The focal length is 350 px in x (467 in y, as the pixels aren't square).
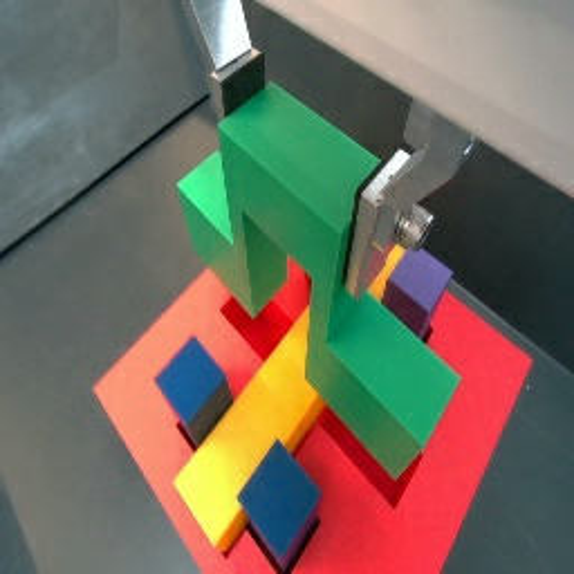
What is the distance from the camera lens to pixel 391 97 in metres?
0.341

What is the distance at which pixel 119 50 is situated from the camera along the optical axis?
44.1 cm

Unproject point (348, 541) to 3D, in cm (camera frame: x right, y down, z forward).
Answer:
(4.1, 11.4, 20.8)

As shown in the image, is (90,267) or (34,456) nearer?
(34,456)

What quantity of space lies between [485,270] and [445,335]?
0.306 feet

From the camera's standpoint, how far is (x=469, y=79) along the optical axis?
64mm

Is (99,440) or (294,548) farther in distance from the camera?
(99,440)

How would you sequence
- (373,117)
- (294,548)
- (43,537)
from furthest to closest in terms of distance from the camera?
(373,117) → (43,537) → (294,548)

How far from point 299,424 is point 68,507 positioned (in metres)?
0.199

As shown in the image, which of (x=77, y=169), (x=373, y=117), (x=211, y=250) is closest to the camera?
(x=211, y=250)

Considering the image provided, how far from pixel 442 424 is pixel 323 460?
0.272ft

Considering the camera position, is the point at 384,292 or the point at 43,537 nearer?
the point at 384,292

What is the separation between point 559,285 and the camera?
279 millimetres

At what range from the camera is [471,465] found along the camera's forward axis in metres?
0.223

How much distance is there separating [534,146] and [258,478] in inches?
6.08

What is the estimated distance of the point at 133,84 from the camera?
1.473ft

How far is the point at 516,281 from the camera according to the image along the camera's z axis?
0.302 meters

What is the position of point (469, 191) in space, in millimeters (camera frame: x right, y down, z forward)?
(162, -61, 298)

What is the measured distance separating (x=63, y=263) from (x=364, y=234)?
376 mm

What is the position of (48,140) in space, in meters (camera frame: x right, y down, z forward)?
(-0.271, -0.129, 0.405)

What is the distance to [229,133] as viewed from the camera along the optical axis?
0.447 ft

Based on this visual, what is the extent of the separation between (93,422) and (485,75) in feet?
1.093

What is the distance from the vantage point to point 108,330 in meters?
0.340
